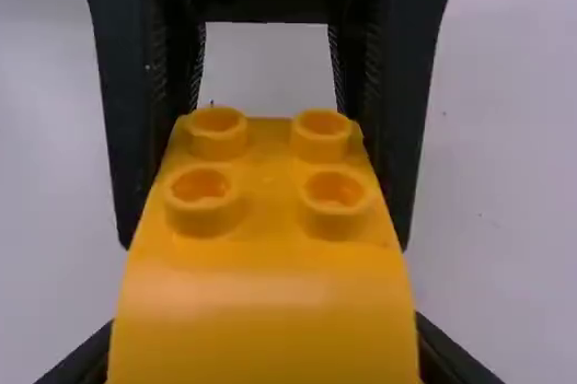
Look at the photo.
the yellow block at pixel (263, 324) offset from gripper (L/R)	left 1 mm
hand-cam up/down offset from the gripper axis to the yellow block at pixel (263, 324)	up 38 mm
